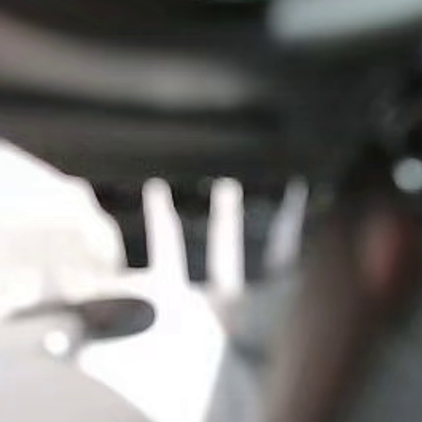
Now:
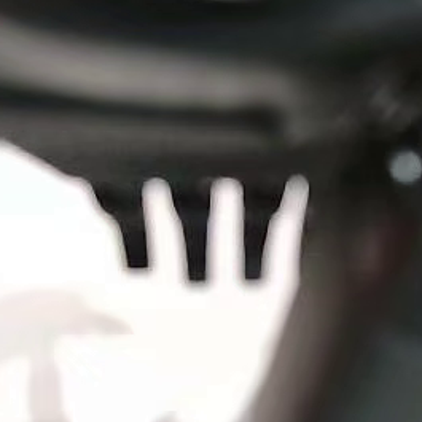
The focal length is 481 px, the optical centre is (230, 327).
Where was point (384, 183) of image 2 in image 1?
on the gripper
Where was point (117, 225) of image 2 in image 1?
on the gripper
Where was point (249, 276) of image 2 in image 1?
on the gripper
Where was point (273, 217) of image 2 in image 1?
on the gripper
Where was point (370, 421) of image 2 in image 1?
on the gripper
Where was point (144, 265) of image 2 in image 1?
on the gripper
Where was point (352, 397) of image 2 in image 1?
on the gripper
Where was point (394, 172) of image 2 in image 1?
on the gripper
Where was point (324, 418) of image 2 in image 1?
on the gripper
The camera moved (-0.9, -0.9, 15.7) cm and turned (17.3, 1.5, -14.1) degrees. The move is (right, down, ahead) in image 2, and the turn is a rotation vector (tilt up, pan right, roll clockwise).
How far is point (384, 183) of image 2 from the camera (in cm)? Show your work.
Same point in image 1: it moves with the camera, so can't triangulate
Depth by eye ≈ 5.3 cm
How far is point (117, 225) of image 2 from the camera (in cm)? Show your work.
Same point in image 1: it moves with the camera, so can't triangulate
Depth by eye ≈ 14.7 cm
